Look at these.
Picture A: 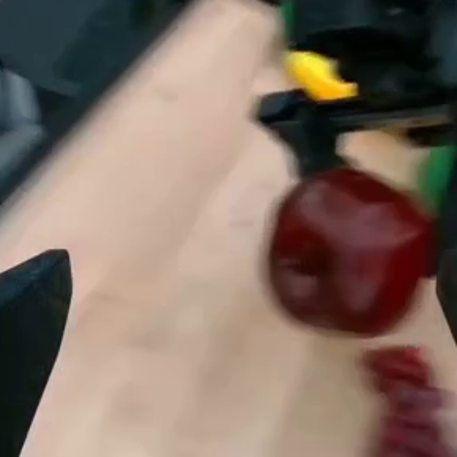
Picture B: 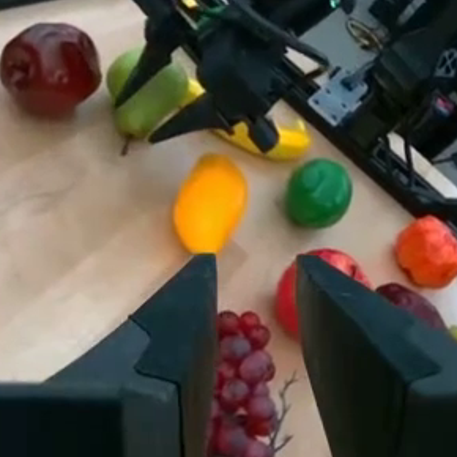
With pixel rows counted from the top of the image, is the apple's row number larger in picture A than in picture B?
Yes
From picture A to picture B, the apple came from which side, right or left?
Right
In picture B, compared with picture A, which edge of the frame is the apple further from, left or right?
Right
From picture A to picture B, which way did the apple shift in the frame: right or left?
Left
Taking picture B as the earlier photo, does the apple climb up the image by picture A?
No
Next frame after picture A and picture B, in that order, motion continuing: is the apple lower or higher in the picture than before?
Higher
